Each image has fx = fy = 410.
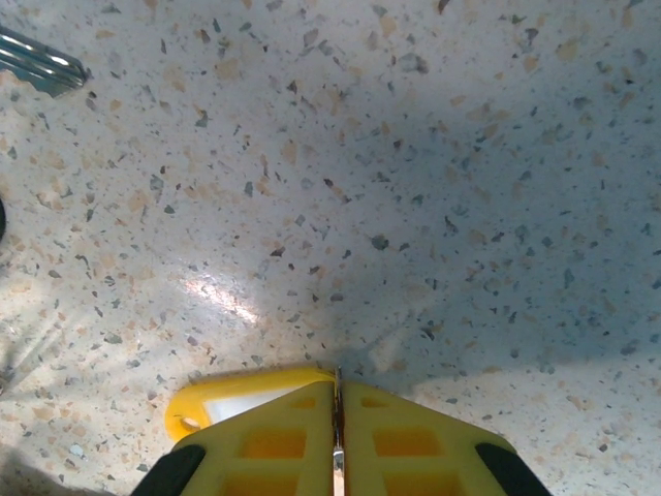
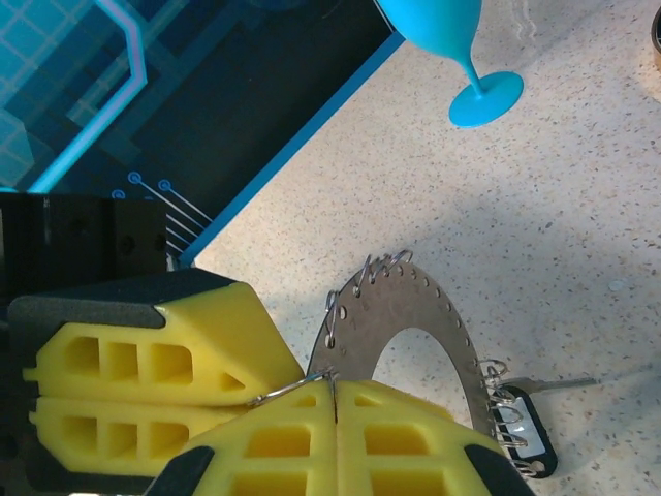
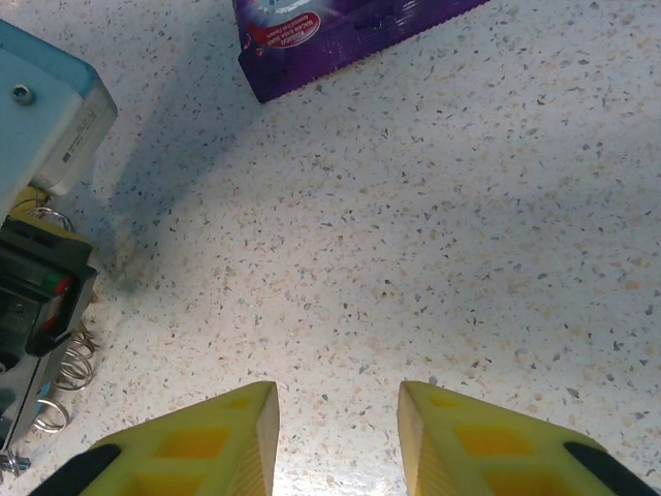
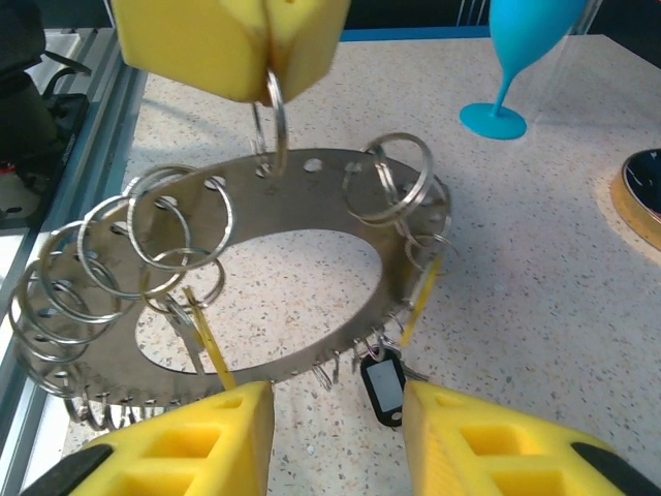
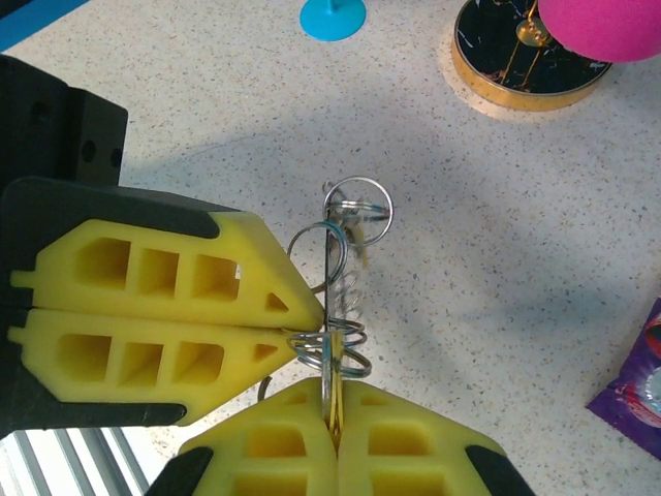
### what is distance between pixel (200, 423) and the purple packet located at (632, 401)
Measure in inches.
12.7 inches

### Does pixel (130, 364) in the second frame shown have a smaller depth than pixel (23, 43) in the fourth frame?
Yep

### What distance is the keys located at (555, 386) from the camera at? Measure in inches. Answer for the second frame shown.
9.1 inches

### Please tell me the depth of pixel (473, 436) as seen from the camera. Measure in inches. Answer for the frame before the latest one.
2.8 inches

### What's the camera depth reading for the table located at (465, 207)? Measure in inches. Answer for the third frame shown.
6.6 inches

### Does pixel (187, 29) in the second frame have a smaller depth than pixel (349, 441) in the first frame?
Nope

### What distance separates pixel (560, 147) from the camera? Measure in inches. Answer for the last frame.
14.7 inches

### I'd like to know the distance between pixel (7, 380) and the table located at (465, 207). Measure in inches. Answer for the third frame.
8.0 inches

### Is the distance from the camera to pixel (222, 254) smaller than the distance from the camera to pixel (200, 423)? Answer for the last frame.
Yep

